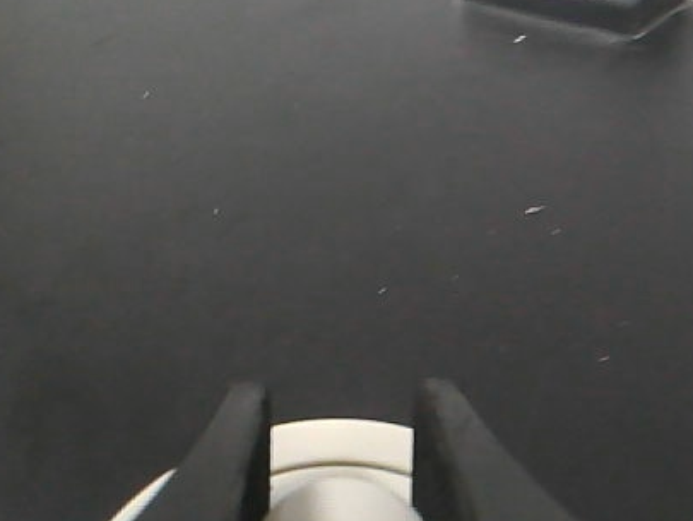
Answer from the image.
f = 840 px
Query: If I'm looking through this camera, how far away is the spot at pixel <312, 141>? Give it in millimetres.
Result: roughly 521 millimetres
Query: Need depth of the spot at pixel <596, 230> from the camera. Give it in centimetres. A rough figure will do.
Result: roughly 43 centimetres
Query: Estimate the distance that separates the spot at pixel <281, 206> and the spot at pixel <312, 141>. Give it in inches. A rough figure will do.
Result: roughly 3 inches
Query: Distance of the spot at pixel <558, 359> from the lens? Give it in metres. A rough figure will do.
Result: roughly 0.36 metres
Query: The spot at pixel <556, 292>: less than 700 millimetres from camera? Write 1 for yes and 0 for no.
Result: 1
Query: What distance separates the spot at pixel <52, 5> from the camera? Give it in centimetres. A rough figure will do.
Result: roughly 75 centimetres
